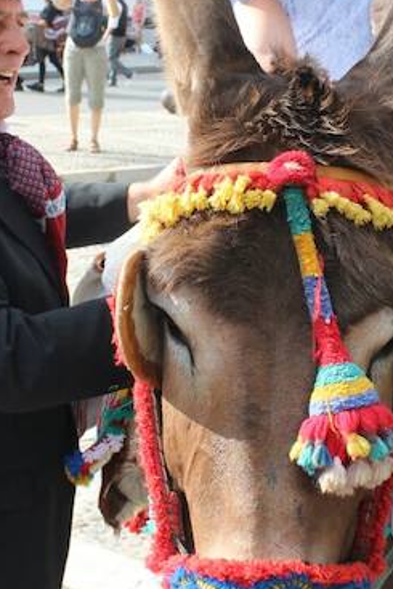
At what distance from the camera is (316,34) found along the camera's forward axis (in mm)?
2856

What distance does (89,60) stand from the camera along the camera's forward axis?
45.9 ft

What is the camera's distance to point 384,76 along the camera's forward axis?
2.19m

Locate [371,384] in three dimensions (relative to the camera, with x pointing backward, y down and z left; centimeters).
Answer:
(-179, 14, -28)

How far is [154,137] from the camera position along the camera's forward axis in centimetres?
1577

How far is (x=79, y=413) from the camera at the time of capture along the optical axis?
107 inches

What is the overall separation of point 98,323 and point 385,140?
0.67 metres

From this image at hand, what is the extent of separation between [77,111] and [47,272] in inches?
469

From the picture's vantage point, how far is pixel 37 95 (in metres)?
23.5

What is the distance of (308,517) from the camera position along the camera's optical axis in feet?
5.95

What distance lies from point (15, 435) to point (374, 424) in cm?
101

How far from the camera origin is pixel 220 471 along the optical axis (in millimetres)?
1842

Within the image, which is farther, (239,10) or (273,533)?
(239,10)

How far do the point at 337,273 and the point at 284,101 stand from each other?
39cm

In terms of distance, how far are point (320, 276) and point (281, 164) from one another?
221 mm

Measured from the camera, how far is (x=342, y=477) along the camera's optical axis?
172 centimetres

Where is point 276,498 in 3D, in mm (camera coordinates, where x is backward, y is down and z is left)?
(-1802, 316, -126)

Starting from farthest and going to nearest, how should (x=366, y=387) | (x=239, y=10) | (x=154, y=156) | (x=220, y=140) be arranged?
(x=154, y=156)
(x=239, y=10)
(x=220, y=140)
(x=366, y=387)

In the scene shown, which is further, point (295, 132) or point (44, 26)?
point (44, 26)

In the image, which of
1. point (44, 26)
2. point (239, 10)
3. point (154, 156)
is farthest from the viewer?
point (44, 26)

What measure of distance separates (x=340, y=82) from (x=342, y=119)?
0.16m

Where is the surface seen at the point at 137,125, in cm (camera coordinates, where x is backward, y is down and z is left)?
(-1720, -259, 91)
